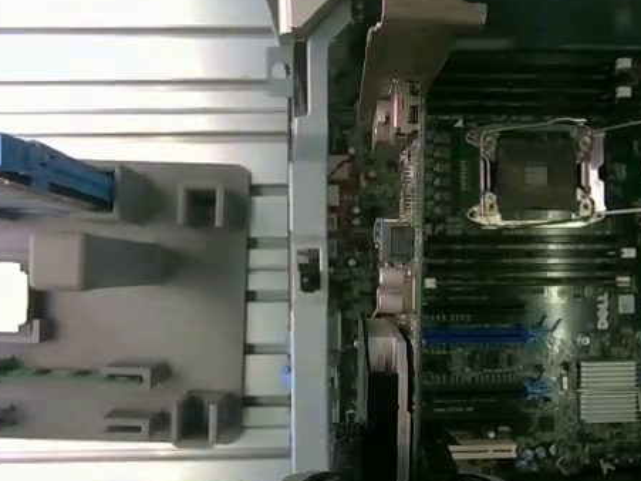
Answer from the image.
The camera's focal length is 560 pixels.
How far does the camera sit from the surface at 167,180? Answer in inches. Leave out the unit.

17.0

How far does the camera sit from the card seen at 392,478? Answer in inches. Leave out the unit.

5.3

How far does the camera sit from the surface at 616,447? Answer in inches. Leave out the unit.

15.3

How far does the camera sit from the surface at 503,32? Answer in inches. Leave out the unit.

15.1

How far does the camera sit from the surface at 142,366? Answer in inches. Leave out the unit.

16.2

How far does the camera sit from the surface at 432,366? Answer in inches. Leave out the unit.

15.7

